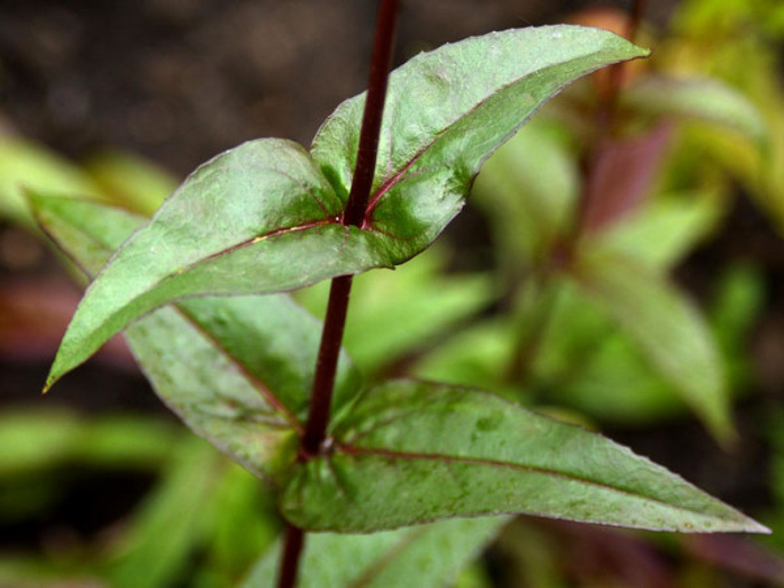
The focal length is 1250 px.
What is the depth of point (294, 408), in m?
0.25
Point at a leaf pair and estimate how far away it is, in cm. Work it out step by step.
Pixel: (309, 242)
Edge pixels: (32, 200), (763, 529)
Size in pixels = √((763 − 32)² + (529 − 200)²) = 802 px
True size ≈ 13.5 cm
Depth = focal length × true size / size in pixels = 1250 × 13.5 / 802 = 21.0 cm
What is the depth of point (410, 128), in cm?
21.3
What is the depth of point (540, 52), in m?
0.20
